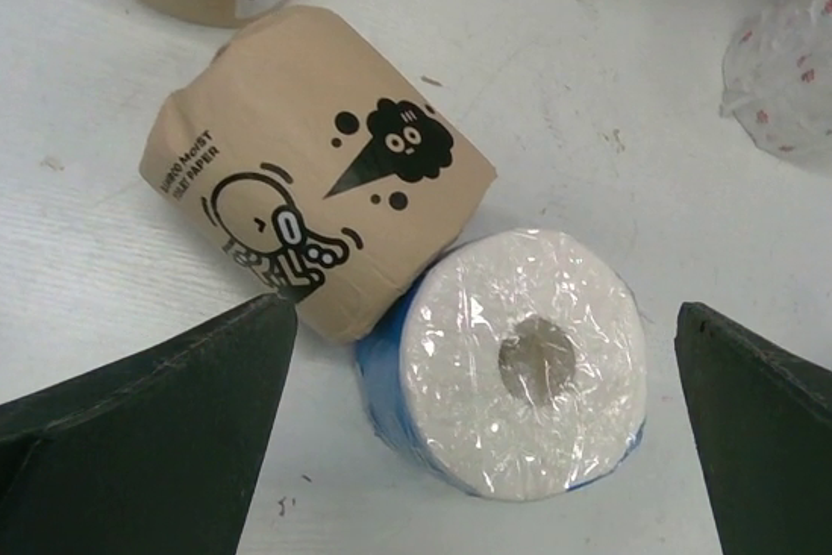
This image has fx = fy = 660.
If the picture were mirrored horizontally, on which side of the blue-wrapped roll at pixel (517, 360) would the tan roll at pixel (312, 178) show up, left or right?
Answer:
right
Copying the photo's arrangement of the tan roll at pixel (312, 178) and the blue-wrapped roll at pixel (517, 360) onto a shelf, which side would the blue-wrapped roll at pixel (517, 360) occupy, right or left?
Answer:
right
